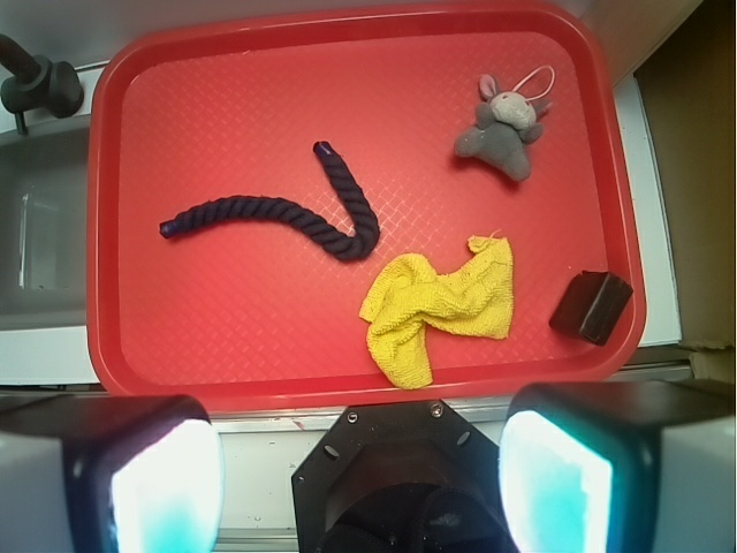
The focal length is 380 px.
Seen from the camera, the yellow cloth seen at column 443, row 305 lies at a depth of 295 millimetres.
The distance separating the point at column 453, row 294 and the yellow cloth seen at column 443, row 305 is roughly 14 millimetres.
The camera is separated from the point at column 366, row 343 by 318 millimetres.
